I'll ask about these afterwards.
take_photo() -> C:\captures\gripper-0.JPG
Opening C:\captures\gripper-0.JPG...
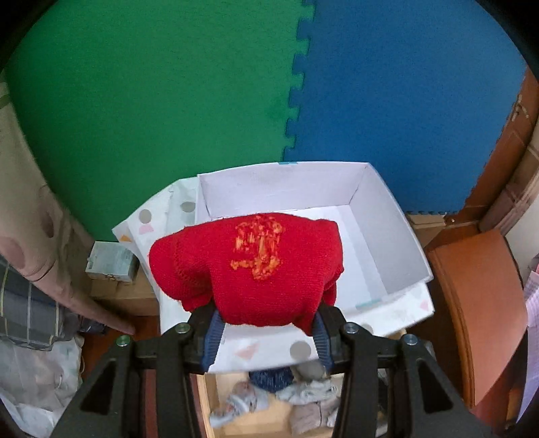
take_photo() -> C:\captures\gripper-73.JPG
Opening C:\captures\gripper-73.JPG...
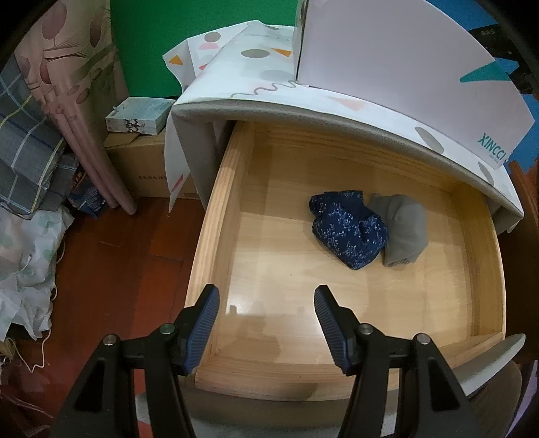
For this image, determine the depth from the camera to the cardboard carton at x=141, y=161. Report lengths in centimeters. 43.9 cm
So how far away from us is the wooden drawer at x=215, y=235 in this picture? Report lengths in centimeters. 14.7 cm
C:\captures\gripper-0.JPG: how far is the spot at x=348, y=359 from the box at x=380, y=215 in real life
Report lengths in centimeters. 30.4 cm
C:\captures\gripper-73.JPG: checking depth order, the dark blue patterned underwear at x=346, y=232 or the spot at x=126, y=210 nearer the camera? the dark blue patterned underwear at x=346, y=232
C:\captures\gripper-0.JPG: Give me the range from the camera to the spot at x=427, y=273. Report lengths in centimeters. 20.9 cm
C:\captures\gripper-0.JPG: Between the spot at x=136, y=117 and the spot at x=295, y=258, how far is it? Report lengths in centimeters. 42.4 cm
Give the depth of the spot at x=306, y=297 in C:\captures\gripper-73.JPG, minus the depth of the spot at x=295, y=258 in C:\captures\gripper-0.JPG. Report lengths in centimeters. 11.2 cm
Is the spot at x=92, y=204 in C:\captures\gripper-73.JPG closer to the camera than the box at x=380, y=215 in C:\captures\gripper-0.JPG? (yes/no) no
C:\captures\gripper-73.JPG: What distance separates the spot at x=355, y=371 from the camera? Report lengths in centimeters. 6.0 cm
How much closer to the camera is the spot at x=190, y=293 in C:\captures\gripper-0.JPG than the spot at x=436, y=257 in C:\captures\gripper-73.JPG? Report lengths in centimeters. 12.3 cm
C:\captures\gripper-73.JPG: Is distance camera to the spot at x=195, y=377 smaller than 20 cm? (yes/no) yes
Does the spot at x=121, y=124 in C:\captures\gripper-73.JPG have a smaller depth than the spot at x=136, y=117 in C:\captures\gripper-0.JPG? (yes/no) no
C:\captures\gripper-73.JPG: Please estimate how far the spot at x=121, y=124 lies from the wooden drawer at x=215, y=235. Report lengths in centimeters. 50.7 cm
